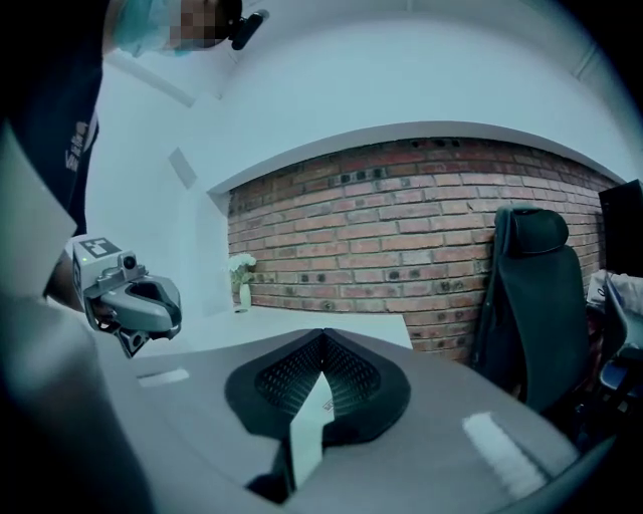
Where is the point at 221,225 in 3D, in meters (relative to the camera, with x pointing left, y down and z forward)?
(0.609, -0.185, 0.799)

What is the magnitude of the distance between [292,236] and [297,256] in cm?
9.5

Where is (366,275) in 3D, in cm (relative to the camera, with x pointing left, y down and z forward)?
(-16.3, 7.4, 56.5)

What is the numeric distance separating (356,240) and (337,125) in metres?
0.435

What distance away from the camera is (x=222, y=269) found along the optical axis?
789 millimetres

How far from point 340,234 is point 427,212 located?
0.346 meters

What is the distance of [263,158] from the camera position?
0.555m

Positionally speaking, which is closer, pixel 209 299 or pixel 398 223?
pixel 398 223

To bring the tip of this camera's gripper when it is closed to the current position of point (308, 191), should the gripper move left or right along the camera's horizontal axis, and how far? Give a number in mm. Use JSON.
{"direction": "left", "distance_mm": 58}

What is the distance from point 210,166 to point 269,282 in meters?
0.718

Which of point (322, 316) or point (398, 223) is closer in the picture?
point (398, 223)

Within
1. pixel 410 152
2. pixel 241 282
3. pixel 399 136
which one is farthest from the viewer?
pixel 241 282

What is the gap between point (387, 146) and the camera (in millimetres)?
524

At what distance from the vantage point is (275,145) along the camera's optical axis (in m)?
0.531

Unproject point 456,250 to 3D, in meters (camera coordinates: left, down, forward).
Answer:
(-0.484, -0.021, 0.448)

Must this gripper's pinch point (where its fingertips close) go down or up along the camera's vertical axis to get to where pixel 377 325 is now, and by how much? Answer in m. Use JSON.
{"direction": "down", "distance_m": 0.174}

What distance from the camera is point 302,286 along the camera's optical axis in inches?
25.88

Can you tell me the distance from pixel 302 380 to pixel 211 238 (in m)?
0.923

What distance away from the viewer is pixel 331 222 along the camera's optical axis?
613 millimetres

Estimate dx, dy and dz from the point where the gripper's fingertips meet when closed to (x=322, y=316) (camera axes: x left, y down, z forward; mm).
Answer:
(-1, 190, 476)

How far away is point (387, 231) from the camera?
1.767ft

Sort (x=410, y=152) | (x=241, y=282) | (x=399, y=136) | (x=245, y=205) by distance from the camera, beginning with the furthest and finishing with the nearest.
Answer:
(x=245, y=205), (x=241, y=282), (x=410, y=152), (x=399, y=136)

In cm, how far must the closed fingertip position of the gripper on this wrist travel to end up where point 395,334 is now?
38.5

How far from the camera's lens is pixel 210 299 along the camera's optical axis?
703 millimetres

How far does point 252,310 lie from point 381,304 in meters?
0.587

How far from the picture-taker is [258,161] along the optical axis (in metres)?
0.565

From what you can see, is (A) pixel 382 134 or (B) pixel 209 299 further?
(B) pixel 209 299
